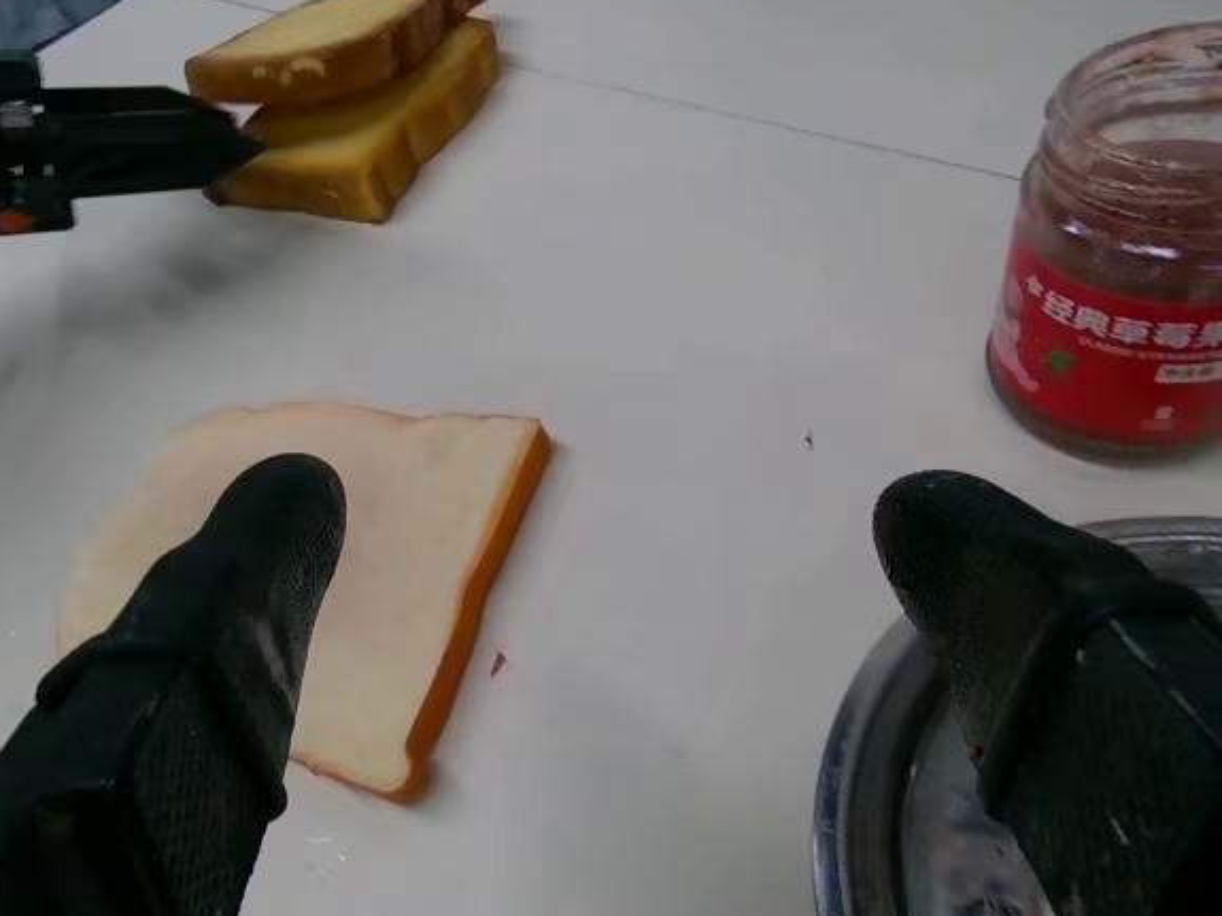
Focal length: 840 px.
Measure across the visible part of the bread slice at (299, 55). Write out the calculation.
Actual size ≈ 13.6 cm
Opposite edges: (190, 85), (471, 10)
Size in the image = √((471 − 190)² + (85 − 10)²) = 291 px
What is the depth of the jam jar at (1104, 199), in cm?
19.2
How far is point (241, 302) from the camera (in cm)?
33.3
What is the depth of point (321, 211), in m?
0.354
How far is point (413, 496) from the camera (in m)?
0.239
